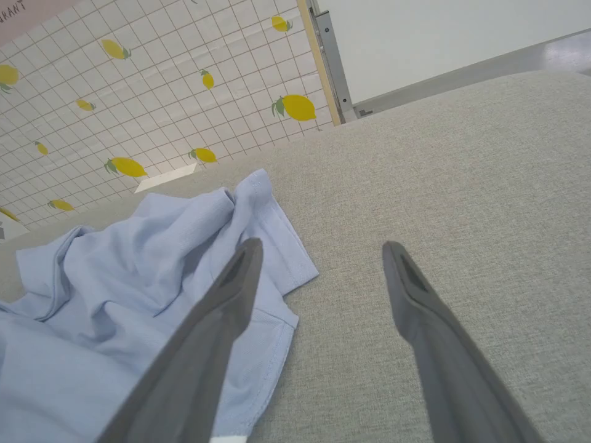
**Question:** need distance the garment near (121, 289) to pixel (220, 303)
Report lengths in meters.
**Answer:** 0.224 m

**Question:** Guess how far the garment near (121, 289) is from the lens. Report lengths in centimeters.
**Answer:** 26.3 cm

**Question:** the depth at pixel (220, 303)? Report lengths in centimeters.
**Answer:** 8.2 cm

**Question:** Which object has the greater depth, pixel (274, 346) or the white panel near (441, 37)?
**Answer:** The white panel near (441, 37)

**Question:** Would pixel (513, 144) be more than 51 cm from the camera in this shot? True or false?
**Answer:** False

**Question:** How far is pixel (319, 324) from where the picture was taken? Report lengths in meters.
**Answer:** 0.211 m

